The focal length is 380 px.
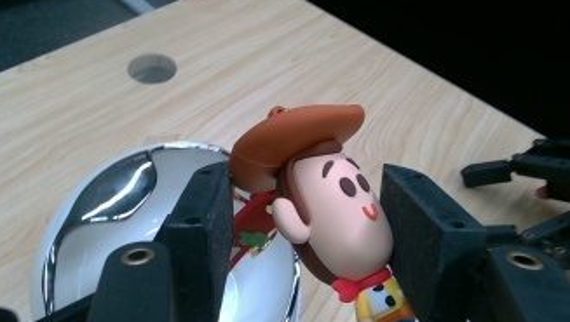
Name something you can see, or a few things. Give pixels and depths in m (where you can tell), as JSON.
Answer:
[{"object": "small plastic cowboy figurine", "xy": [337, 216], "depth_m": 0.095}, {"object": "shiny silver bowl", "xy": [110, 199]}]

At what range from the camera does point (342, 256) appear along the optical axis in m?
0.09

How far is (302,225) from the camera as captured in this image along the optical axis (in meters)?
0.10

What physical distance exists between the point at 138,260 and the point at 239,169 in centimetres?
4.9

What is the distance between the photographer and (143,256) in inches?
2.74

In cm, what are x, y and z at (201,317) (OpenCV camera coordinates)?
(-1.8, 3.3, 7.8)

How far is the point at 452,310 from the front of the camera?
78 mm

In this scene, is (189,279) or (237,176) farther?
(237,176)

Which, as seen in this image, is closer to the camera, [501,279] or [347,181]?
[501,279]

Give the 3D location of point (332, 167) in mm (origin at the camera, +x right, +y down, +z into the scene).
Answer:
(13, 2, 104)

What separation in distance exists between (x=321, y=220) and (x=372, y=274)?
0.060 feet

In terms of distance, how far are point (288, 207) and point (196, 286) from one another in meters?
0.04

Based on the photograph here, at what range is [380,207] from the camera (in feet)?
0.34

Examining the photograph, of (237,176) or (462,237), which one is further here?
(237,176)

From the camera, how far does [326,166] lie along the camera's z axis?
10.4 cm

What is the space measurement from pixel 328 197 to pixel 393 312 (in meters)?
0.03

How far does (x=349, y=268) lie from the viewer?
0.305 ft

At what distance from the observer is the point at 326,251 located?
0.10 m
